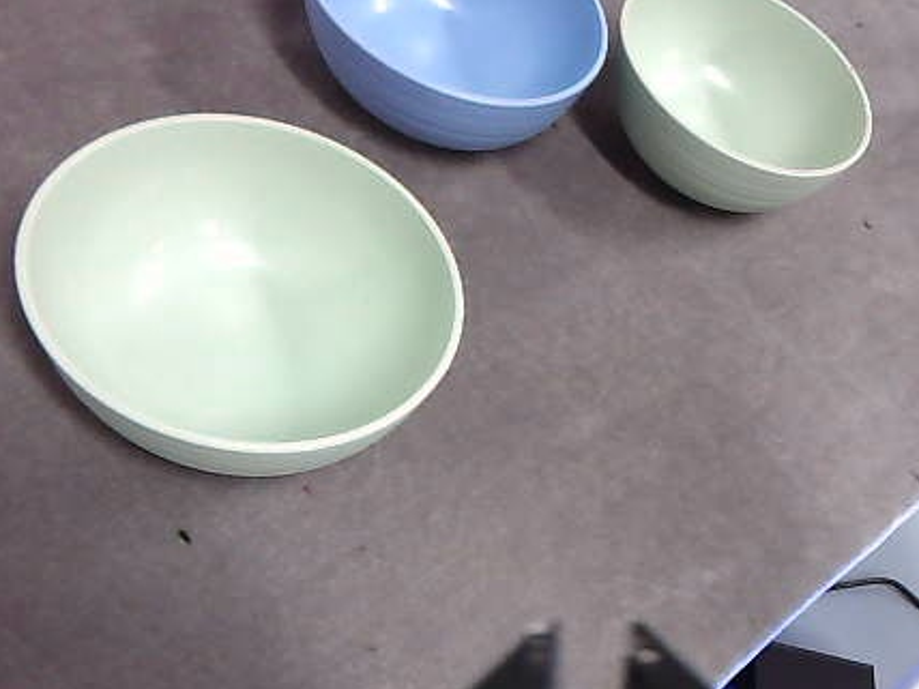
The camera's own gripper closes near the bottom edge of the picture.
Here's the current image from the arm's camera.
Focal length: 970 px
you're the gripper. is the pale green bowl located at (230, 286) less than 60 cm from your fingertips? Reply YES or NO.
YES.
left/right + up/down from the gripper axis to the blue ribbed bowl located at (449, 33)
7.1 cm to the left, then 10.1 cm up.
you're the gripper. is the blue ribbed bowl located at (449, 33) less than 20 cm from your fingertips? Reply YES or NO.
NO.
